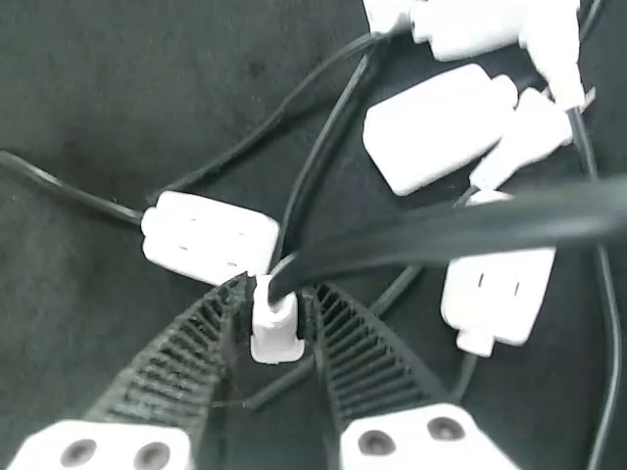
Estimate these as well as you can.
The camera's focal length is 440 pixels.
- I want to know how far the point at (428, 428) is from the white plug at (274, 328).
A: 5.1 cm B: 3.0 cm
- A
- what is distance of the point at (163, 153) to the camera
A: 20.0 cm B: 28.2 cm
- A
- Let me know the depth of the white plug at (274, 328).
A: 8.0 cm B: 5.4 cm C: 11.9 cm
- C
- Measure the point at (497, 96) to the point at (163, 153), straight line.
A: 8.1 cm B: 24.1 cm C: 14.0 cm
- C
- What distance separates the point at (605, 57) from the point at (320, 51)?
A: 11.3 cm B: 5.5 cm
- A
